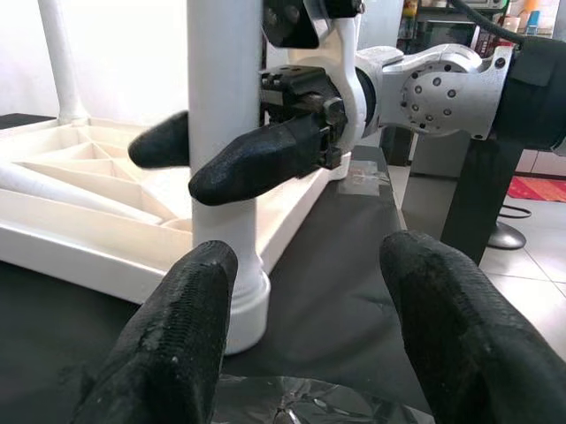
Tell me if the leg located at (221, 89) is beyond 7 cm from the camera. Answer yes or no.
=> Yes.
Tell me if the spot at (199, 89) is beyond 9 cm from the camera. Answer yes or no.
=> Yes.
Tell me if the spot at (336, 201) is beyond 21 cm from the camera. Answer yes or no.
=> Yes.
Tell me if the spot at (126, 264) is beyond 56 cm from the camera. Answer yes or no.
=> No.
